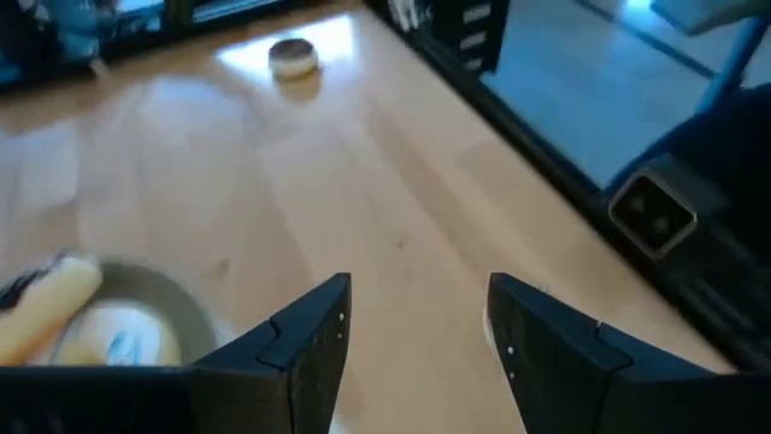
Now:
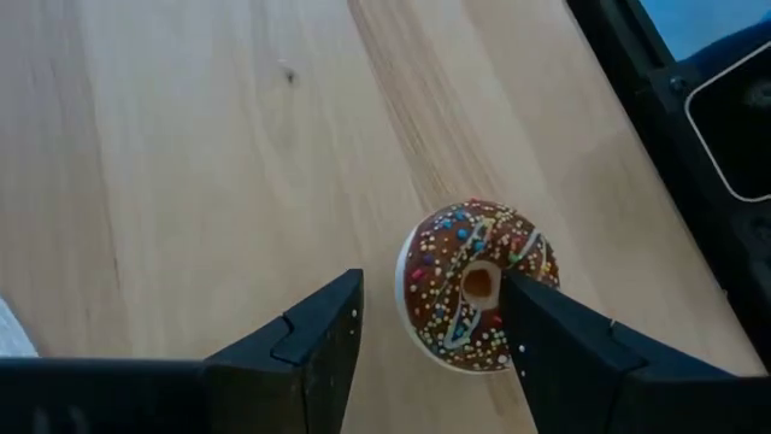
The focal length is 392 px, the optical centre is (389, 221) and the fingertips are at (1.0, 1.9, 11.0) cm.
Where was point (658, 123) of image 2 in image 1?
[600, 223]
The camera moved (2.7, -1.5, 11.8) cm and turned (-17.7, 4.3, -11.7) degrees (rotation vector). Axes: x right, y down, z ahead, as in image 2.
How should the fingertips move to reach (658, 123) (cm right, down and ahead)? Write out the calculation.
Same point in image 1: (600, 223)
Lens distortion: small
With the camera's turn undone = (600, 223) rotated by (17.7, -4.3, 11.7) degrees = (577, 142)
Shift in x = 577 - 658 = -81 px
Pixels from centre = 577 - 389 = 188 px
Depth = (focal length * move right - pixels from centre * move ahead) / shift = (392 * 2.7 - 188 * 11.8) / (-81) = (1058.4 - 2218.4) / (-81) = -1160 / (-81) = 14.3 cm
Right of the camera ~ 10.0 cm
Down from the camera ~ -3.6 cm
From the fingertips = (right, down, depth) - fingertips = (10.0, -3.6, 14.3) - (1.0, 1.9, 11.0) = (9.0, -5.5, 3.3) cm
Is that point where the fingertips would close? no
